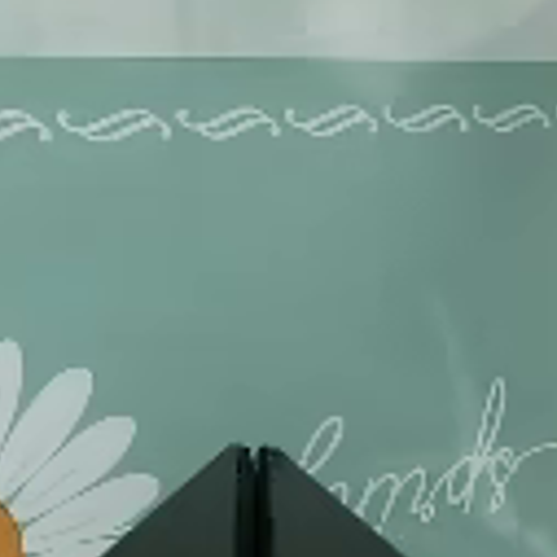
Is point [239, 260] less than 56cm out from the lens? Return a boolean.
True

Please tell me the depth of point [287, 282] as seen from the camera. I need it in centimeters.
32.2cm.

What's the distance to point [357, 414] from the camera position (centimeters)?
33.4cm.

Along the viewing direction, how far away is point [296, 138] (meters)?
0.323m.

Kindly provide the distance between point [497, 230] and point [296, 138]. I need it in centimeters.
8.2cm.

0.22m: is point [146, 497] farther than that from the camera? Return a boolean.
True

